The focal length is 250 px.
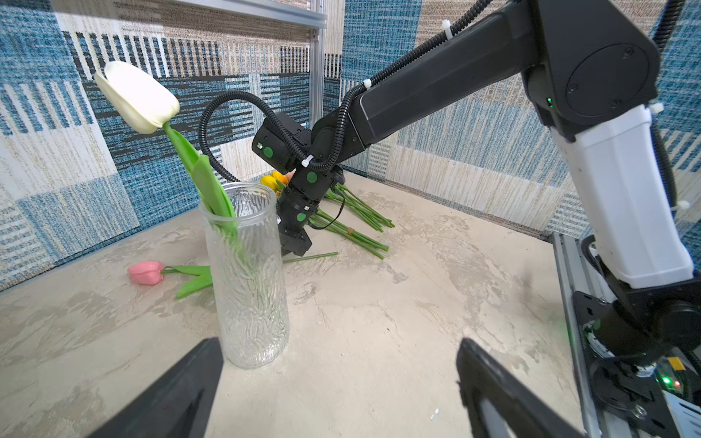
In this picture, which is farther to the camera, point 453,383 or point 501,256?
point 501,256

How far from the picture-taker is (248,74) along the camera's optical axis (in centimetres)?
61.6

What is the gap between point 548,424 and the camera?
0.195 ft

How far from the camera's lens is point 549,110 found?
0.237 meters

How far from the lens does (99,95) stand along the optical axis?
40.9 centimetres

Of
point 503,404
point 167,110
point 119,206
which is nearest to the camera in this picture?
point 503,404

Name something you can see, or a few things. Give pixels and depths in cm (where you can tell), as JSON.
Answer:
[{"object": "pink tulip", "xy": [145, 272], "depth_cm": 38.3}, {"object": "vase", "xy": [249, 280]}]

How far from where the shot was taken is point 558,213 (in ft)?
1.901

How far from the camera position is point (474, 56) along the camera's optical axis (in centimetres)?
23.7

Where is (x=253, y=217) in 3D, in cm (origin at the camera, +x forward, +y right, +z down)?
(21.5, -7.3, 0.5)

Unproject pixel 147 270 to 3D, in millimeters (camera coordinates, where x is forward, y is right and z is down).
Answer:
(384, -295, 86)

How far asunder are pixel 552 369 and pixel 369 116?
39.3 centimetres

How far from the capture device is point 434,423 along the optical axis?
267 millimetres

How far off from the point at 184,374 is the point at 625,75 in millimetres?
340

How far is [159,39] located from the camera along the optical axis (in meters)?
0.448

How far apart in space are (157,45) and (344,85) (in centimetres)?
47.8

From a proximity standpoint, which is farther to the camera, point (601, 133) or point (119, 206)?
point (119, 206)

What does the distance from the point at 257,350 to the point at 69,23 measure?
50.9 centimetres
